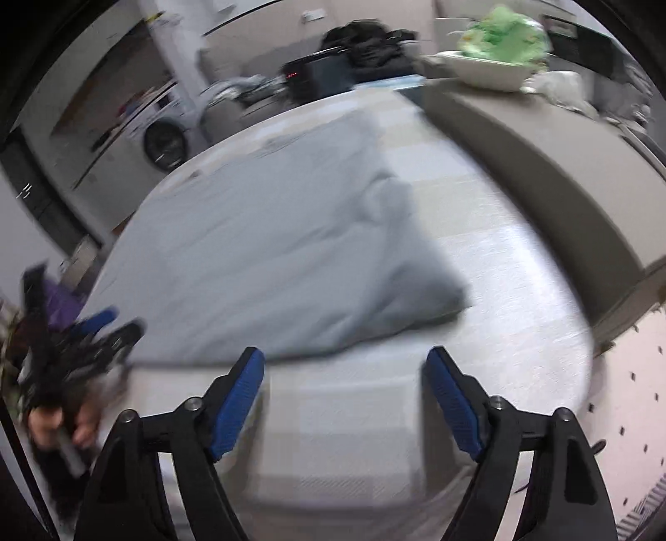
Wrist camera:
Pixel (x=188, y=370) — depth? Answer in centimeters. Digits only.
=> 15.4
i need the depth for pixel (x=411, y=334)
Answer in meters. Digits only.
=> 0.130
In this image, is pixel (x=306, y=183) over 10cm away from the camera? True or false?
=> true
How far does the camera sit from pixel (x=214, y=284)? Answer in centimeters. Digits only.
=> 19.1
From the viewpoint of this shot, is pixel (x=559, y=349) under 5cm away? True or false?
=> false
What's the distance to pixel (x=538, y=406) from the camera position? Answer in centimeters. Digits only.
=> 8.8
